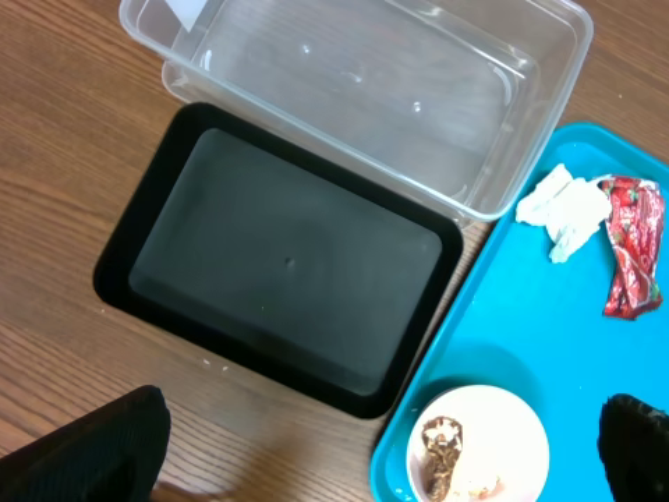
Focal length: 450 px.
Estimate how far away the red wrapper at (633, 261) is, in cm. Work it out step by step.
Real size ≈ 13.0 cm
Edges: (631, 179), (636, 317)
Apparent size = √((636 - 631)² + (317 - 179)²) = 138 px
Depth = focal length × real size / apparent size = 450 × 13.0 / 138 = 42.4 cm
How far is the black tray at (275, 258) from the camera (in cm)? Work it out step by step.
Real size ≈ 28.0 cm
Edges: (135, 193), (425, 330)
Apparent size = √((425 - 135)² + (330 - 193)²) = 321 px
Depth = focal length × real size / apparent size = 450 × 28.0 / 321 = 39.3 cm
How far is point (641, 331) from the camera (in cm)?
44.0
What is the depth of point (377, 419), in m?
0.411
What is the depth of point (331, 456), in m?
0.408
